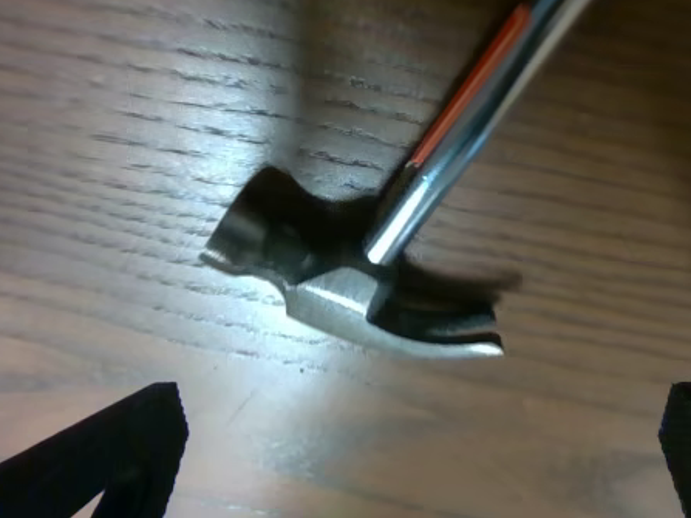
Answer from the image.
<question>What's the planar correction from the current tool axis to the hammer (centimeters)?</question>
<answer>left: 1.8; up: 2.1</answer>
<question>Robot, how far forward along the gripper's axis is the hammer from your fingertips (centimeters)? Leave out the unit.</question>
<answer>2.1</answer>
